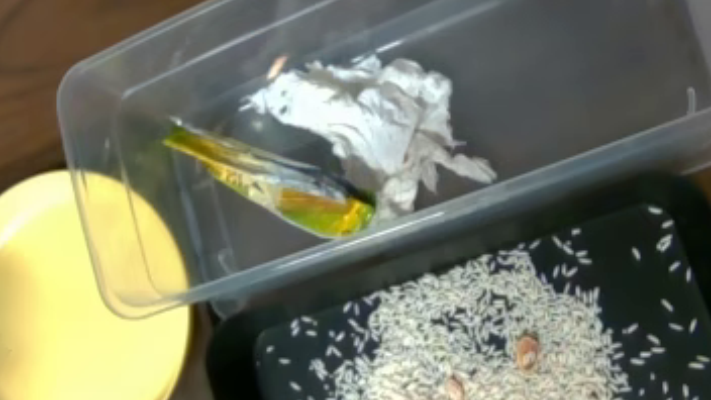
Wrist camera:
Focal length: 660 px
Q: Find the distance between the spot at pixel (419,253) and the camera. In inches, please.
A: 14.5
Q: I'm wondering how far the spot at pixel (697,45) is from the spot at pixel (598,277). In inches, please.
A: 5.2
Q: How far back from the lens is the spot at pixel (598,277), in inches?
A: 13.4
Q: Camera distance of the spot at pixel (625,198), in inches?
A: 13.6
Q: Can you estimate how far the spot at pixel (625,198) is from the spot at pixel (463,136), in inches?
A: 3.7
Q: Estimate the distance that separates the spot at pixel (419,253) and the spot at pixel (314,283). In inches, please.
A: 2.5
